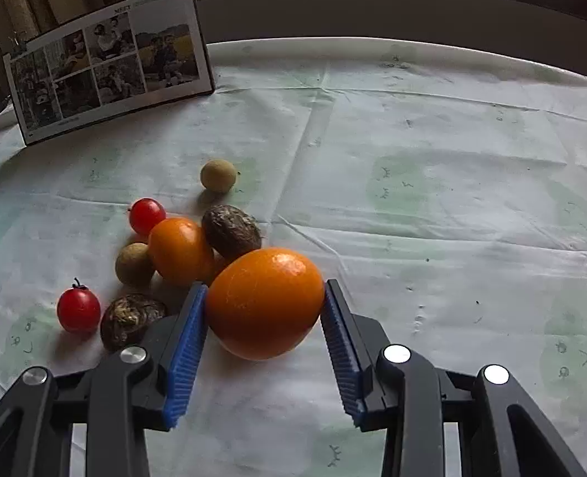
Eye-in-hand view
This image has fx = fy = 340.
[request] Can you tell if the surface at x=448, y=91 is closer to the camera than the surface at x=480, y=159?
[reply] no
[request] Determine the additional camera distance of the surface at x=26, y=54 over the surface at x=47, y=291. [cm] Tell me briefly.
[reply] 9.6 centimetres more distance.
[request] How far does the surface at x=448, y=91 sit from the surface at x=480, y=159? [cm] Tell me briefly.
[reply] About 11.5 centimetres, straight-line.
